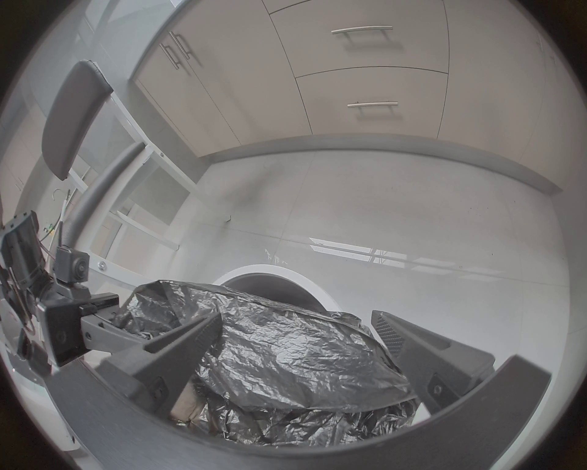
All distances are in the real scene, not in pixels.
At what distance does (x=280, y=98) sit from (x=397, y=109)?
1.271ft

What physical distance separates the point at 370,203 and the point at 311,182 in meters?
0.232

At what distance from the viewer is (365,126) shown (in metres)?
0.448

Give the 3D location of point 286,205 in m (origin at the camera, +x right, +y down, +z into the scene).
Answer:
(-0.024, -0.107, 0.569)

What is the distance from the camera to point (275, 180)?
0.659 metres

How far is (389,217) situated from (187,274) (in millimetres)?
767

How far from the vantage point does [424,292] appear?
0.299 meters

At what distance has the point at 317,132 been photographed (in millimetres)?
537

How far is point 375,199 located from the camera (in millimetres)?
459

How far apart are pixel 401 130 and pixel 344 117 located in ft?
0.647

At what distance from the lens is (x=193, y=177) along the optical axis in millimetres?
891

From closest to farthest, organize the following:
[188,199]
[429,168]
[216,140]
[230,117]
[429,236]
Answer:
[429,236] < [429,168] < [230,117] < [216,140] < [188,199]

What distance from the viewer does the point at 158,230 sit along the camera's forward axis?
766 millimetres

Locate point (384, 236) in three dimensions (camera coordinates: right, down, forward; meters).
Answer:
(0.251, 0.003, 0.399)

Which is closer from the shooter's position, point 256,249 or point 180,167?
point 256,249

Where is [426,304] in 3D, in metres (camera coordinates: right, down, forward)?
(0.312, 0.164, 0.284)

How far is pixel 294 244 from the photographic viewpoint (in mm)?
481

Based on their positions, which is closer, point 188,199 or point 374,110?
point 374,110

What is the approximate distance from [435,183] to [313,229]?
0.453m

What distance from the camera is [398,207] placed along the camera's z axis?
1.384ft

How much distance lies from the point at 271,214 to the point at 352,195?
29.0 centimetres

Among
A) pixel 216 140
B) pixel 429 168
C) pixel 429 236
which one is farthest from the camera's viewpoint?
pixel 216 140
